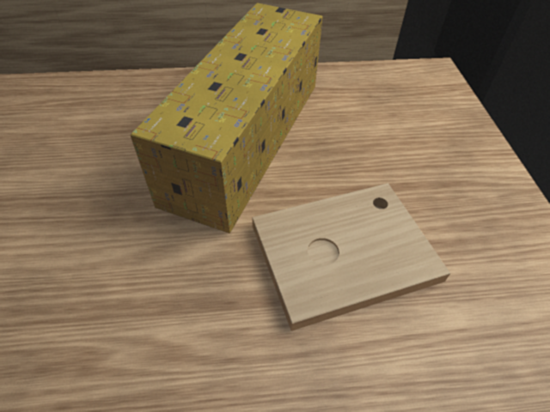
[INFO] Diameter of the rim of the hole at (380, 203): 1.4 centimetres
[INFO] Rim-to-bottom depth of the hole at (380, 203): 1.3 centimetres
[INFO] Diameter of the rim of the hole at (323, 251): 2.6 centimetres
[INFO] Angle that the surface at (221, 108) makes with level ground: 0 degrees
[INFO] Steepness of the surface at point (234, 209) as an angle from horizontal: 90 degrees
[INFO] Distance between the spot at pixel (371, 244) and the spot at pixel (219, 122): 15.8 centimetres
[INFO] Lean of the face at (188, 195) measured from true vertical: 0 degrees
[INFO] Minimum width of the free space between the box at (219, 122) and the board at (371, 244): 1.5 centimetres
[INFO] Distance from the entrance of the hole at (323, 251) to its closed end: 0.3 centimetres
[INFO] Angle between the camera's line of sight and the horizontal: 51 degrees
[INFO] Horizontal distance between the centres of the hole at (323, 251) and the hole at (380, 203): 7.6 centimetres
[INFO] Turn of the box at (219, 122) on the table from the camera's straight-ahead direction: 21 degrees
